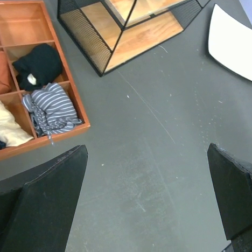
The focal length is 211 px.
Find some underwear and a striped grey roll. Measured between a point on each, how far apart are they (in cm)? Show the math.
Underwear: at (41, 62), depth ≈ 35.0 cm
Striped grey roll: at (51, 108), depth ≈ 34.4 cm
Difference in the image plane ≈ 8.0 cm
Depth difference = 35.0 - 34.4 = 0.6 cm
Total distance = √(difference in the image plane² + depth difference²) = √(8.0² + 0.6²) = 8.0 cm
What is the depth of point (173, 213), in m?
0.44
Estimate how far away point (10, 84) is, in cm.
36.0
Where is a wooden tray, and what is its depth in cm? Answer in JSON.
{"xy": [63, 60], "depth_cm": 38.2}
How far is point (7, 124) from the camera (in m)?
0.32
